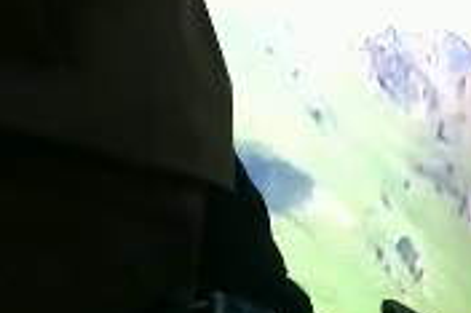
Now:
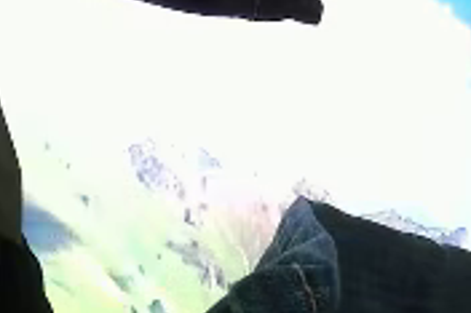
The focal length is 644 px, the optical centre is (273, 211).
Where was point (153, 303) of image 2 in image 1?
[401, 241]
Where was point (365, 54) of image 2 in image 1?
out of view
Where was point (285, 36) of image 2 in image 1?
out of view
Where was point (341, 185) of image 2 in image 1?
out of view
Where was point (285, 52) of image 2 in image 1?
out of view
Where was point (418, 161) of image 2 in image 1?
out of view
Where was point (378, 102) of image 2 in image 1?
out of view
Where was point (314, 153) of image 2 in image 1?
out of view
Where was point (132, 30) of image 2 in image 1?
out of view
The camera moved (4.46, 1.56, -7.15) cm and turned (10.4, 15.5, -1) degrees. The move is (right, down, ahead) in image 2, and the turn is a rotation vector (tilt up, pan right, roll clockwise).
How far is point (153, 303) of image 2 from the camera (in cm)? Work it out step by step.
Match in image 1: (401, 241)
Lens distortion: small
Without the rotation = (401, 241) rotated by (-10.4, -15.5, 1) degrees = (224, 360)
Shift in x = 224 - 153 = 71 px
Pixels from centre = 224 - 273 = -49 px
Depth = (focal length × move right - pixels from centre × move ahead) / shift = (644 × 4.46 - (-49) × (-7.15)) / 71 = (2872.24 - 350.35) / 71 = 2521.89 / 71 = 35.5 cm
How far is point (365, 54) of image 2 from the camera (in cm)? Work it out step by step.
Match in image 1: out of view, so can't triangulate
Estimated depth ≈ 41.6 cm
